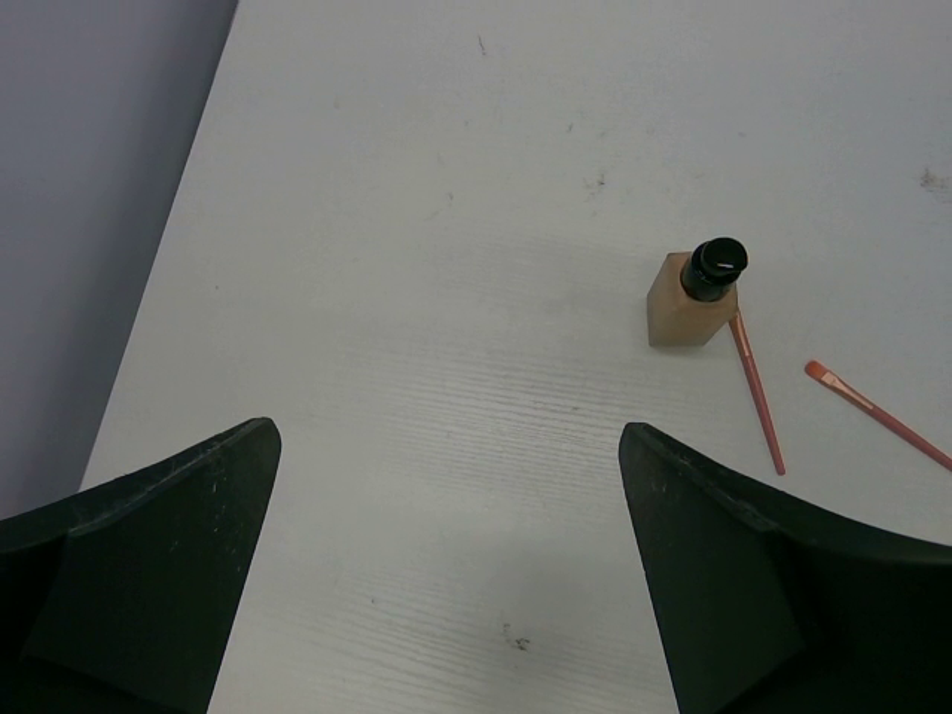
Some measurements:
Q: Would you say the tan bottle located at (696, 298) is less than 9 centimetres from the gripper's fingertips?
A: no
